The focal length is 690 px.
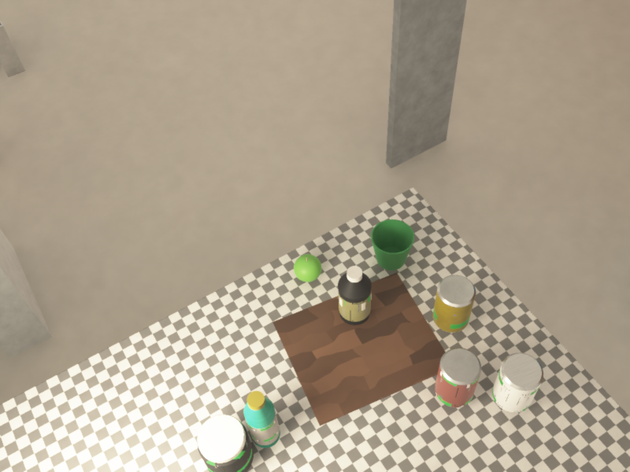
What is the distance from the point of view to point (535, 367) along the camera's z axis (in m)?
1.236

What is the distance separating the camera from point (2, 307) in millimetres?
2262

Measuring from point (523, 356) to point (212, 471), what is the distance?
0.595 metres

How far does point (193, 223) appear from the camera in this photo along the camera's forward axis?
9.124ft

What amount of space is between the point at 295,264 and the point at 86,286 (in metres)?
1.427

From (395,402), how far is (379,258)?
311 millimetres

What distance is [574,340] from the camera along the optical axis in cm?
239.4

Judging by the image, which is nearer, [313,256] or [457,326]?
[457,326]

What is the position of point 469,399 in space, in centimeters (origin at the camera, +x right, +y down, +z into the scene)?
(29.1, 30.8, 129.8)

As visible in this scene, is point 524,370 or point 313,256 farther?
point 313,256

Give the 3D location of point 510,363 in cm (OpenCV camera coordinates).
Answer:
(35.2, 23.0, 124.3)

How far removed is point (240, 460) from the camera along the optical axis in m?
1.199

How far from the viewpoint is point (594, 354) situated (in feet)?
7.738

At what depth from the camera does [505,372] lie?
4.046 feet

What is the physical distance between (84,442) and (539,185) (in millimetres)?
2107

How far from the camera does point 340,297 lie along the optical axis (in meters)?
1.372

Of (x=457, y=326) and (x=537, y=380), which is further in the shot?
(x=457, y=326)

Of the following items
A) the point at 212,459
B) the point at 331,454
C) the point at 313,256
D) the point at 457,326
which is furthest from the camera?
the point at 313,256

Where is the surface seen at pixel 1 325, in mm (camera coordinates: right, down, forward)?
(-1052, 300, 2318)

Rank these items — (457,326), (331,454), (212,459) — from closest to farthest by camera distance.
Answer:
(212,459) < (331,454) < (457,326)

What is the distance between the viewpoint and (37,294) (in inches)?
102.97

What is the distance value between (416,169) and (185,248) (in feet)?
3.310

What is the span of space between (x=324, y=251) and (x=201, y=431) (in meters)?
0.508
